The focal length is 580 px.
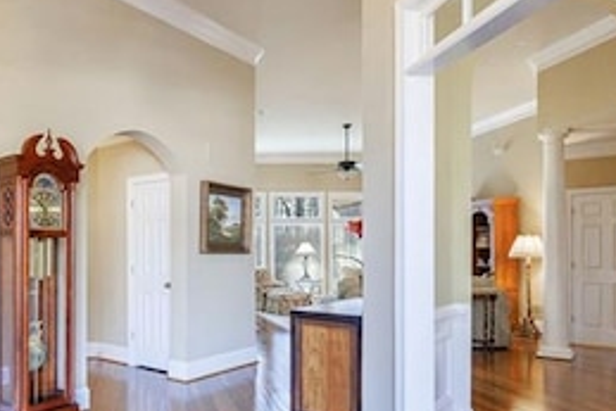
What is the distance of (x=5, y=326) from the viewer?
3267mm

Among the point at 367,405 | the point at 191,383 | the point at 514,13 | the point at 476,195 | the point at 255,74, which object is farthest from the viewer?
the point at 476,195

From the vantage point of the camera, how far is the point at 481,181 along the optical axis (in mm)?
10311

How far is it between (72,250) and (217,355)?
2186mm

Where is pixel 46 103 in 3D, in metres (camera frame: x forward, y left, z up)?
(3.78, 1.81, 0.72)

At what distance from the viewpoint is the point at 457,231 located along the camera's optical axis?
4.33 metres

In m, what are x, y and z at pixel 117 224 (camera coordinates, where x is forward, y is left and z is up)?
(5.90, 2.03, -0.20)

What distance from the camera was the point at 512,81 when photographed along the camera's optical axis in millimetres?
8157

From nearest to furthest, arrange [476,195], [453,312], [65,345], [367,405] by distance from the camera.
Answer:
[367,405] < [65,345] < [453,312] < [476,195]

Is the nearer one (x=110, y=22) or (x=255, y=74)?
(x=110, y=22)

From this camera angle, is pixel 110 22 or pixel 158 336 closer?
pixel 110 22

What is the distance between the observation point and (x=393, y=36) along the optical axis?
9.23 ft

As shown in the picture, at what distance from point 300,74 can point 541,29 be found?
7.57 ft

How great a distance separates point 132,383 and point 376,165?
3.20 metres

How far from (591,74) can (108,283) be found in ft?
17.3

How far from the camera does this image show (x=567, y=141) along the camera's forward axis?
8.10 meters

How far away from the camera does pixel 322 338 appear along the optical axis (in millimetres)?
3430

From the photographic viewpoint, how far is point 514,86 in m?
8.40

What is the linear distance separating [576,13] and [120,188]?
445 cm

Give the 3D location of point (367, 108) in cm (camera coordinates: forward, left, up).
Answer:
(311, -24, 47)

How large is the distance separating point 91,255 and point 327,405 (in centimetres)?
365

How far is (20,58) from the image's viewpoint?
3.60 metres

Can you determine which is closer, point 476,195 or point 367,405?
point 367,405
